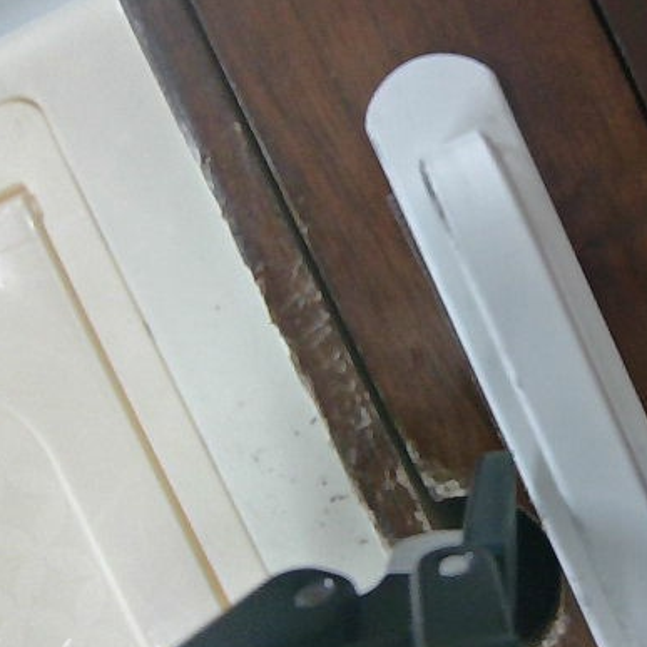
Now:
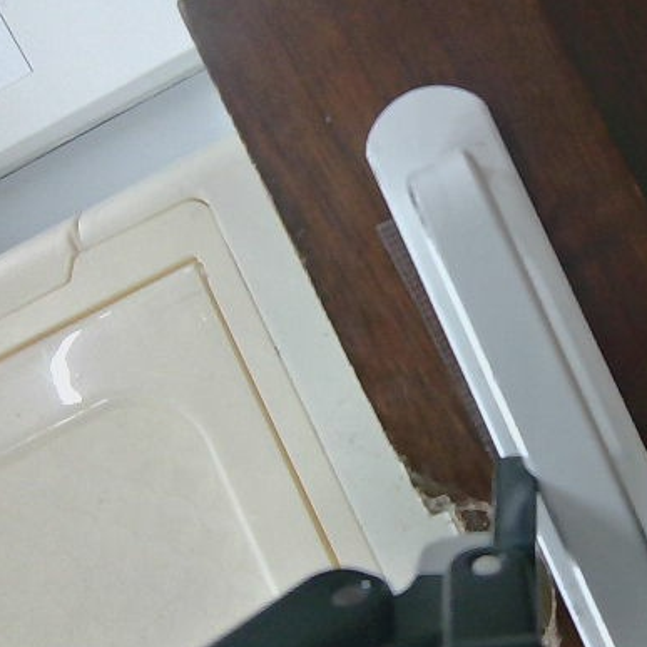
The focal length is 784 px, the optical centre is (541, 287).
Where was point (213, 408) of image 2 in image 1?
[56, 406]
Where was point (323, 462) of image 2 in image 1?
[216, 486]
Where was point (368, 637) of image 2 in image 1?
on the gripper
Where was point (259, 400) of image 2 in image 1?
[124, 397]
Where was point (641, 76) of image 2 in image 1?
out of view
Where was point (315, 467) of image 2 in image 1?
[204, 492]
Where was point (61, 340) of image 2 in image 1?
out of view
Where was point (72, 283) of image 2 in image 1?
out of view
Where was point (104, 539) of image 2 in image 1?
out of view
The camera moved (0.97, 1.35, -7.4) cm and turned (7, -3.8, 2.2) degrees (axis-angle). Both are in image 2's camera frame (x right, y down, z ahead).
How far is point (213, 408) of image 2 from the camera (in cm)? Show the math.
Match in image 1: (56, 406)
Lens distortion: small
Without the rotation = (56, 406) rotated by (-7, 3.8, -2.2) degrees = (120, 517)
Disparity in y = 517 - 408 = 109 px
Pixels from centre = 517 - 287 = 230 px
Depth = (focal length · move down - pixels from centre · move ahead) / disparity = (784 · 1.35 - 230 · (-7.4)) / 109 = (1058.4 - (-1702)) / 109 = 2760.4 / 109 = 25.3 cm
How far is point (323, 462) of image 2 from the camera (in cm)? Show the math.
Match in image 1: (216, 486)
Lens distortion: small
Without the rotation = (216, 486) rotated by (-7, 3.8, -2.2) degrees = (274, 597)
Disparity in y = 597 - 462 = 135 px
Pixels from centre = 597 - 287 = 310 px
Depth = (focal length · move down - pixels from centre · move ahead) / disparity = (784 · 1.35 - 310 · (-7.4)) / 135 = (1058.4 - (-2294)) / 135 = 3352.4 / 135 = 24.8 cm
